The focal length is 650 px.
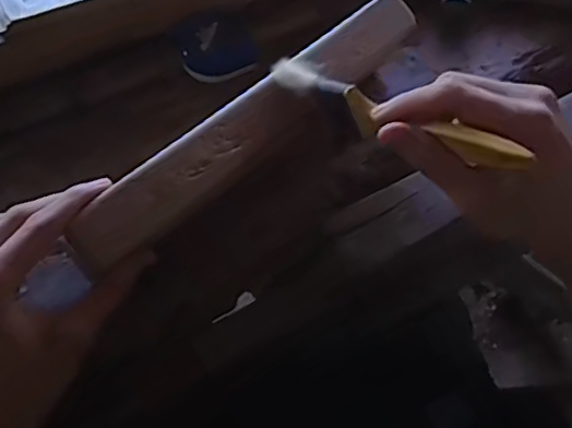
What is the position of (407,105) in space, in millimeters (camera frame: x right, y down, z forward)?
(67, -60, 354)

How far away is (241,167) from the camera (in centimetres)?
40.4

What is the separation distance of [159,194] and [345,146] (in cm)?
16.1

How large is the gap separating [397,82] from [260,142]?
183 mm

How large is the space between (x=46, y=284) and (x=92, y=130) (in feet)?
0.438

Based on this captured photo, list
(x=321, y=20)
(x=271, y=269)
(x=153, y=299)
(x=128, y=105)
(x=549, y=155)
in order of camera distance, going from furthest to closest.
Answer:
(x=321, y=20) → (x=128, y=105) → (x=271, y=269) → (x=153, y=299) → (x=549, y=155)

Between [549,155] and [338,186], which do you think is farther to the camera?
[338,186]

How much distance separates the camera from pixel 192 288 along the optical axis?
436 mm

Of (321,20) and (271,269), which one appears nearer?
(271,269)

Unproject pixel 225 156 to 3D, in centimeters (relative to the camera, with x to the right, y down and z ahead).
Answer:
(-3.7, -3.5, 39.7)

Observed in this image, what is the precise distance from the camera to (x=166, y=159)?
1.256 ft

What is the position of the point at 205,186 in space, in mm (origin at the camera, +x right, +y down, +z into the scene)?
(-49, -17, 394)

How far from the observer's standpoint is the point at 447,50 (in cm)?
56.6

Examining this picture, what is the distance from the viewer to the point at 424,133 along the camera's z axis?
1.157 feet

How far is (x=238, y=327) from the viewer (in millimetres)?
446

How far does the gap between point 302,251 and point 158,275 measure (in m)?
0.110

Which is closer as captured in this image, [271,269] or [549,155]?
[549,155]

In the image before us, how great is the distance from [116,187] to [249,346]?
0.151m

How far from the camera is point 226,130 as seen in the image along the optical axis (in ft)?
1.311

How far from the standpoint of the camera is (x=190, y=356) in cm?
42.1

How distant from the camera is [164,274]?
426 mm

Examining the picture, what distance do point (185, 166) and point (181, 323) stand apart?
107mm

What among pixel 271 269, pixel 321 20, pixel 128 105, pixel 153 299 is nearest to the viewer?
pixel 153 299
